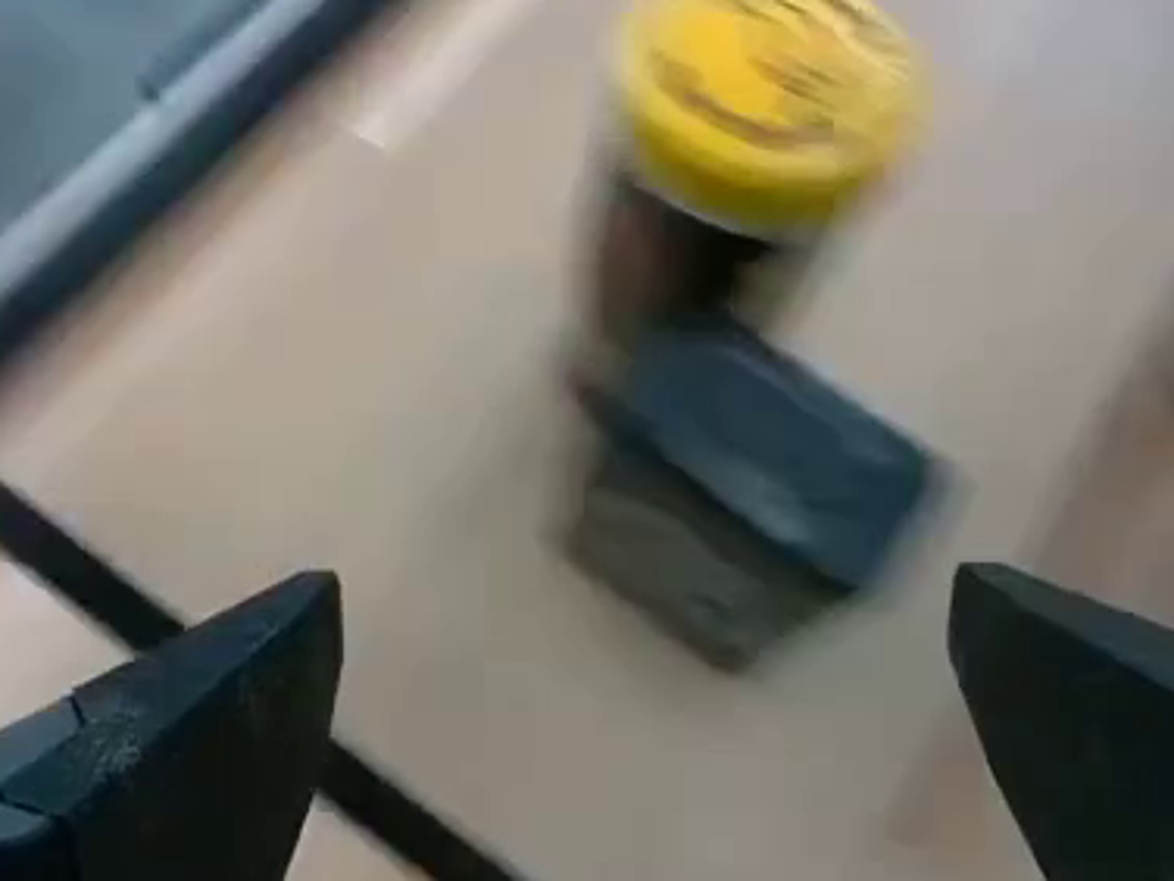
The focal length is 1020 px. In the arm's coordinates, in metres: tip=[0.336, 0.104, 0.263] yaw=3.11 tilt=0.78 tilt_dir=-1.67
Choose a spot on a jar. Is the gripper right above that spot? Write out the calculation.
Jar: pixel (763, 95)
Spot straight below the gripper: (519, 806)
Offset right in the image ≈ 0.024 m
Offset up in the image ≈ 0.083 m
Image right, in the arm's axes = (cos(yaw), sin(yaw)) = (cos(3.11), sin(3.11)) = (-1.000, 0.032)
Image up, in the arm's axes = (-sin(yaw), cos(yaw)) = (-0.032, -1.000)
Move = offset right · image right + offset up · image up = 0.024 · (-1.000, 0.032) + 0.083 · (-0.032, -1.000) = (-0.027, -0.082) m
New position = tip + move = (0.336, 0.104) + (-0.027, -0.082) = (0.309, 0.022) m
Length of the move = √((-0.027)² + (-0.082)²) = 0.086 m
Lined up (within 0.02 m)? 0.086 ≥ 0.02, so no
